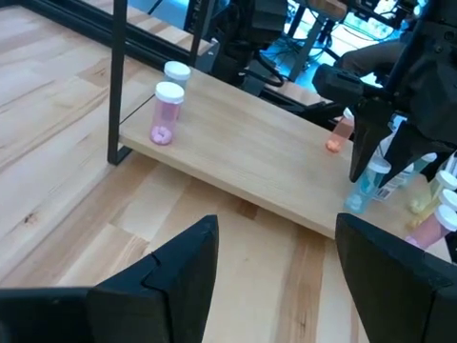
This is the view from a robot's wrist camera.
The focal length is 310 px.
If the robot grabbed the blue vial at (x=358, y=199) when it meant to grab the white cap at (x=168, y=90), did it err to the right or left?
Right
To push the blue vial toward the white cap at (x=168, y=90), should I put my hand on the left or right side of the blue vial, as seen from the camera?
Right
